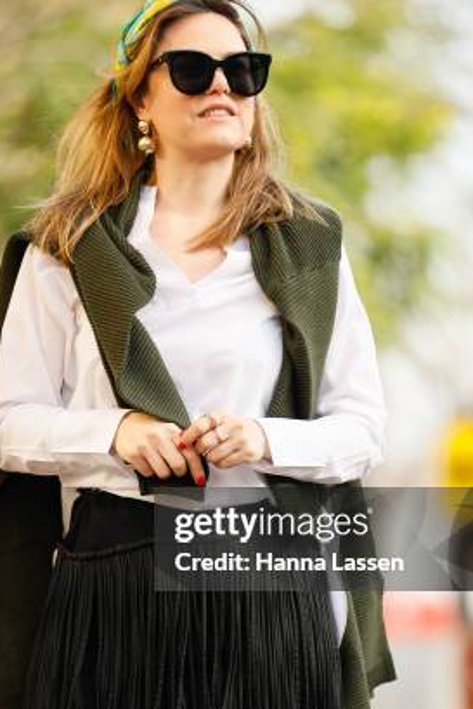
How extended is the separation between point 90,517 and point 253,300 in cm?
41

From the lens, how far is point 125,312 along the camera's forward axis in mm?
5902

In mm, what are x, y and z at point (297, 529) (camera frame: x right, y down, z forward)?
(86, 248, 5949)

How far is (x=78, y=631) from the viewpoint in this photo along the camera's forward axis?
5.87m

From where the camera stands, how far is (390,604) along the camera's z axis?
715cm

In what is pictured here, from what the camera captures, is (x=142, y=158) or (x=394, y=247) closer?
(x=142, y=158)

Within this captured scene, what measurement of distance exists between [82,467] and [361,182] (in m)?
16.1

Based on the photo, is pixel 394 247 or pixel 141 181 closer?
pixel 141 181

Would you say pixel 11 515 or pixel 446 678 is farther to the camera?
pixel 446 678

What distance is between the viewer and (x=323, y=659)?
233 inches

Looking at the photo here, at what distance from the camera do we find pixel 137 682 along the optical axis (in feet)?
19.0

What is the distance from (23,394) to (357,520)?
519mm

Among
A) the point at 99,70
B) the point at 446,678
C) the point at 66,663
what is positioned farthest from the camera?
the point at 446,678

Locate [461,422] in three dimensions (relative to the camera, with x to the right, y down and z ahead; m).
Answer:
(1.72, 0.52, 32.03)

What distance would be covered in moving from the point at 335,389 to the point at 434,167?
18938 millimetres

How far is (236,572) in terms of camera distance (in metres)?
5.89

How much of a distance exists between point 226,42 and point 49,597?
862 mm

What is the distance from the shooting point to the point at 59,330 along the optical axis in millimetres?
6148

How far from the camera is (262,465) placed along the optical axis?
5855mm

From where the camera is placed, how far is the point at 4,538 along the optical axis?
6.23m

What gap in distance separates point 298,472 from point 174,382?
0.22 meters

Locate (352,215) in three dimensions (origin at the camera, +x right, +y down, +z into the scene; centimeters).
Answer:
(60, -72, 2181)

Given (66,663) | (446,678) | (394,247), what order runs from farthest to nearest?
(446,678) > (394,247) > (66,663)
